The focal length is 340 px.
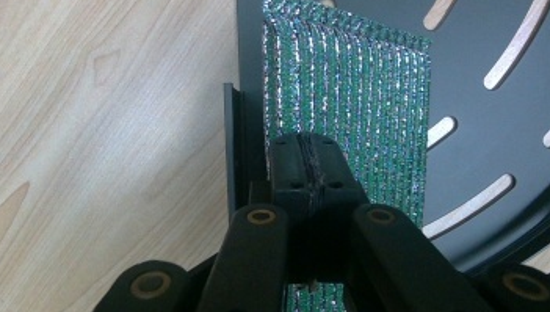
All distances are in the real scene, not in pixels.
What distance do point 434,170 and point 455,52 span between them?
0.056 meters

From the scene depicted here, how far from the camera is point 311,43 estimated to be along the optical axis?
11.9cm

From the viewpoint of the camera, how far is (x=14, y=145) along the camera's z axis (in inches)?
6.79

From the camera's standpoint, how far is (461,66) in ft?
0.527

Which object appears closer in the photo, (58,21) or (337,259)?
(337,259)

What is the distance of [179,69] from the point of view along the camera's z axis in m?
0.166

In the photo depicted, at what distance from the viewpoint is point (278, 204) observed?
0.269 feet

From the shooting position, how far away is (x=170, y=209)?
0.173 m

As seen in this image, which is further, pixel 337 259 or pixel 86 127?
pixel 86 127

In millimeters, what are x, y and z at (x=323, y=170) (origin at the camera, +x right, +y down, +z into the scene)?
(13, 4, 90)

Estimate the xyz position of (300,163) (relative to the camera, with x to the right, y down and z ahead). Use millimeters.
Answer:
(7, 2, 94)

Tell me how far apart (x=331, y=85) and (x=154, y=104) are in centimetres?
9.1

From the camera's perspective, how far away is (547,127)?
162 mm

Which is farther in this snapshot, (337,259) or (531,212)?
(531,212)

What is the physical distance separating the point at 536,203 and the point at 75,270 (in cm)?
23.6

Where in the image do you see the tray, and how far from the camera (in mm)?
(503, 44), 159 mm

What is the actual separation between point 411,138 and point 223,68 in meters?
0.094

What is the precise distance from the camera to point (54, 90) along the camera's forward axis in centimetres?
16.9
